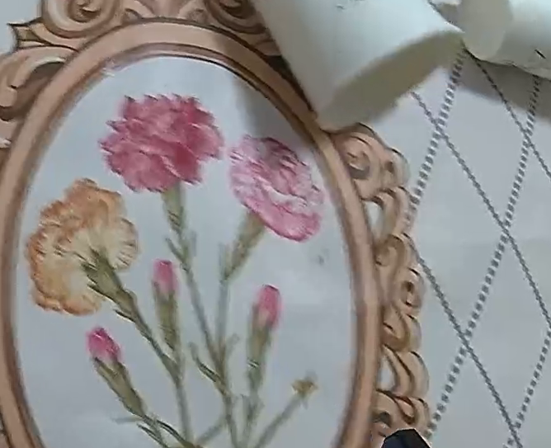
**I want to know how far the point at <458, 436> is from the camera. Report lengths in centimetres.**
23.2 cm

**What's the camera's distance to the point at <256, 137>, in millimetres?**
224 mm

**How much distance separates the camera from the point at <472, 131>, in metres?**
0.264 m

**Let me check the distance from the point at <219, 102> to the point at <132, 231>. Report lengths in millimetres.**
70 mm

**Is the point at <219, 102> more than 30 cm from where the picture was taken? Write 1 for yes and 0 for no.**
0

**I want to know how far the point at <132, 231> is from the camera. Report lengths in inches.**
8.0 in

